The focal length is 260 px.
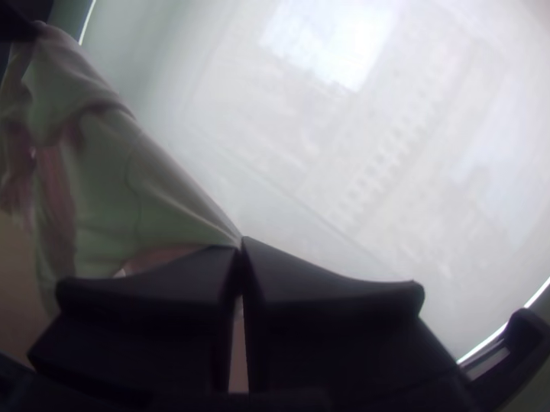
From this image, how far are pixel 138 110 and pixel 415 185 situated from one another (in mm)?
814

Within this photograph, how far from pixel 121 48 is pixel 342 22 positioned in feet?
2.273

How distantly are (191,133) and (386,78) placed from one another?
0.527 metres

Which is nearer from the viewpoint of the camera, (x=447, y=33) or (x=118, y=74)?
(x=447, y=33)

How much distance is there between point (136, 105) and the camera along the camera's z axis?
0.699m

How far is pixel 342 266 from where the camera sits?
698 millimetres

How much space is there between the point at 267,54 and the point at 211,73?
16.2 centimetres

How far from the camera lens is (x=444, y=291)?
61.2 centimetres

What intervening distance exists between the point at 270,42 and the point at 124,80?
0.503 metres

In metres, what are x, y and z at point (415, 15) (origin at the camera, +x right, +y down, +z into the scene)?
(0.343, -0.412, 0.415)

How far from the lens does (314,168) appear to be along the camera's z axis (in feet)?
2.044

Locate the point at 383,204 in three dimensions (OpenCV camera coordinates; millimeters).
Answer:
(265, 1, 601)

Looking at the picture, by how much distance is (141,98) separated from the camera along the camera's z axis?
26.93 inches

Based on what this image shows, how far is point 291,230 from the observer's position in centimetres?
70.2

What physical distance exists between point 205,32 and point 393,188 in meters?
0.619

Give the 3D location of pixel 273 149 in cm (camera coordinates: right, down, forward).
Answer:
(-0.4, -13.9, 63.6)

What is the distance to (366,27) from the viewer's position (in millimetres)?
465

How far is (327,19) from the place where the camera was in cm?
48.3

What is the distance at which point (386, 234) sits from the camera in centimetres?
62.4

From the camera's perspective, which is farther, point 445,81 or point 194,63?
point 194,63

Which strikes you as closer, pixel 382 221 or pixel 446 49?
pixel 446 49
